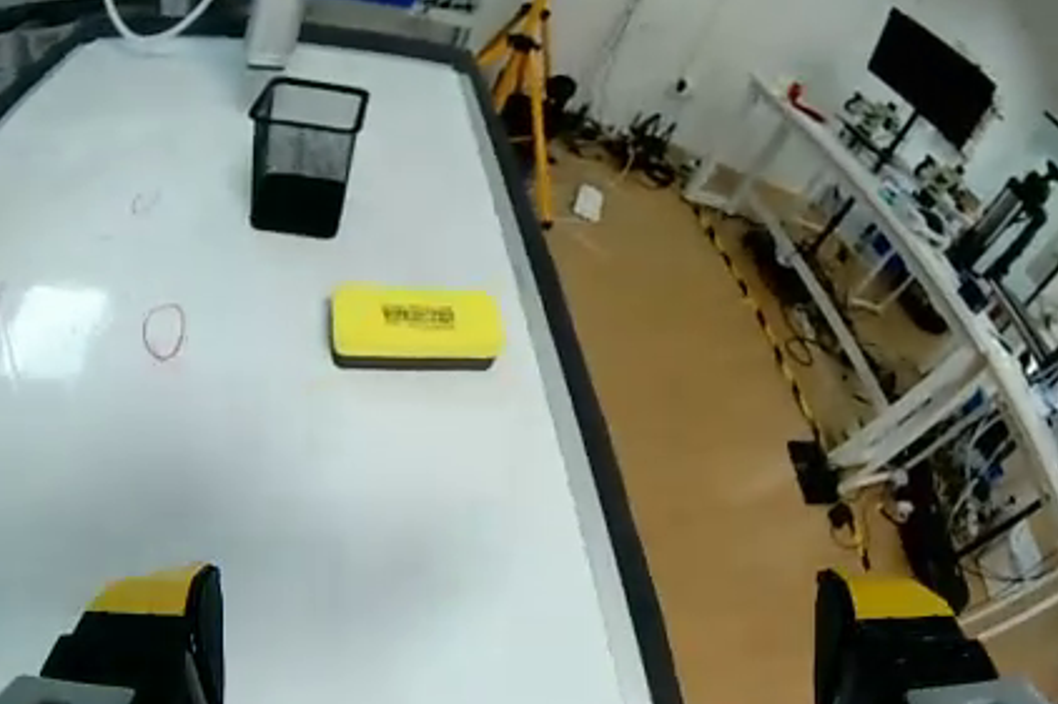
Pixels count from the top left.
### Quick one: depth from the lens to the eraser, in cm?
32.4

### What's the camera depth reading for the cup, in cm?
32.3

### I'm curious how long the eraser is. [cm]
11.0

